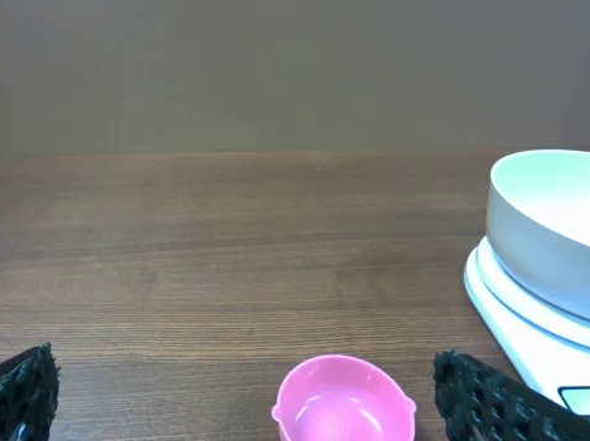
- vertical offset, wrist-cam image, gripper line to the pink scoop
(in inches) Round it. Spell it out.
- six inches down
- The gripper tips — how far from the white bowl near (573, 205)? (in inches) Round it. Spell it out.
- fifteen inches
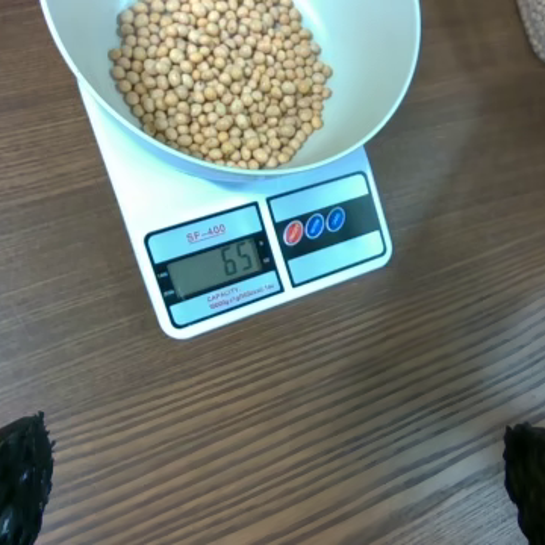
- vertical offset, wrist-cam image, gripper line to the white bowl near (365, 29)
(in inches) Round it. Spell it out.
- three inches up
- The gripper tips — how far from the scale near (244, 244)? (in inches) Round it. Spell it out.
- eight inches
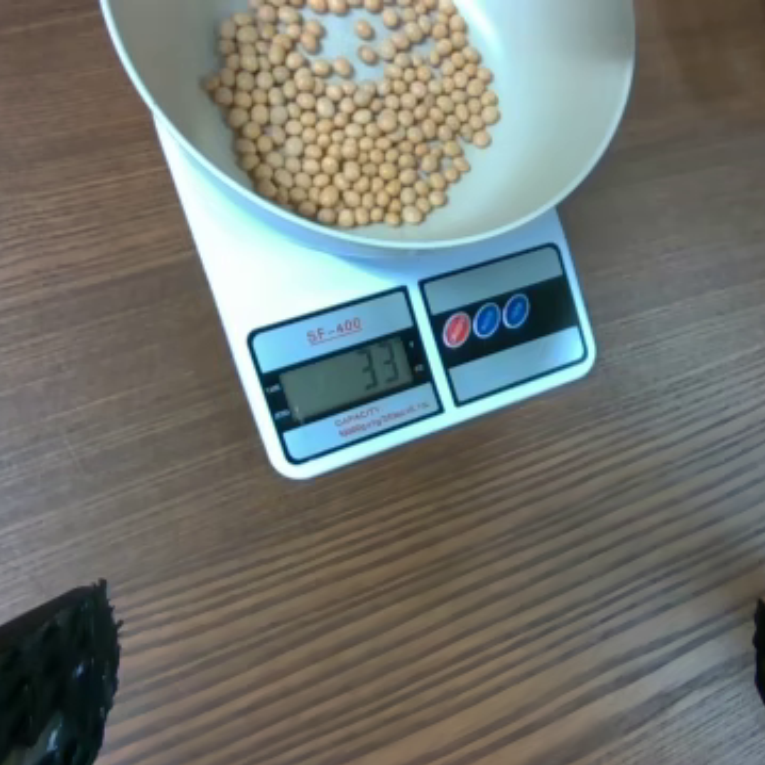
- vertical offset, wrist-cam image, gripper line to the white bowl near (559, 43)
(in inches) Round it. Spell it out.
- three inches up
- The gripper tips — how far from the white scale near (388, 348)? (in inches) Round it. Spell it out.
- eight inches
